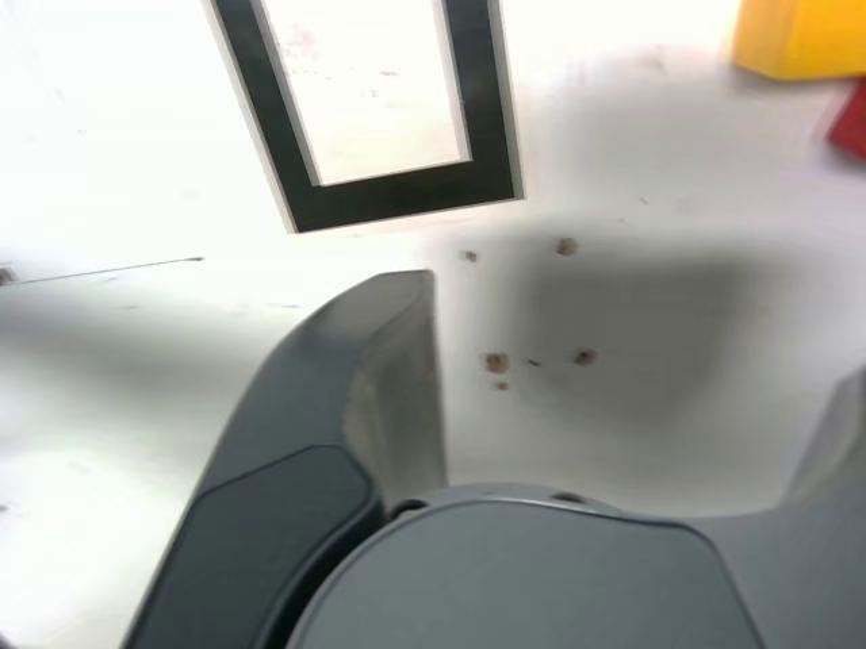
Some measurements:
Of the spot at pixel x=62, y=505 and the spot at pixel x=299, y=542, the spot at pixel x=62, y=505 is lower.
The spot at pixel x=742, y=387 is 0.0 cm above the work surface.
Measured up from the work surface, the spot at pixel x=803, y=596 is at 16.9 cm.
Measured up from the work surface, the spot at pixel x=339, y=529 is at 16.4 cm.
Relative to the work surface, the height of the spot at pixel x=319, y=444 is 15.1 cm.
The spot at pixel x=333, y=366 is 13.4 cm above the work surface.
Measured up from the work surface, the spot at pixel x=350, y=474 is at 15.6 cm.
